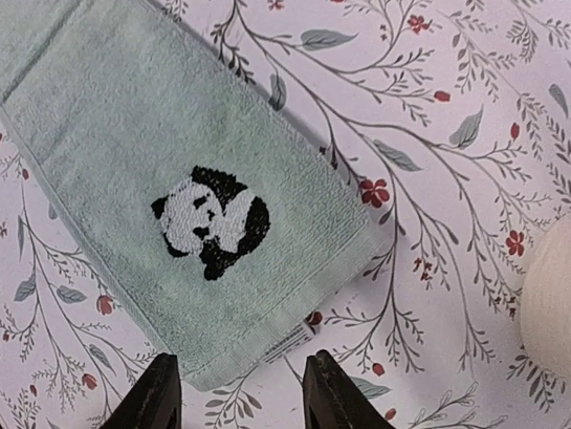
1. Work out how far the gripper fingertips are from the black-and-white panda motif. I need it in cm. Roughly is fine.
10 centimetres
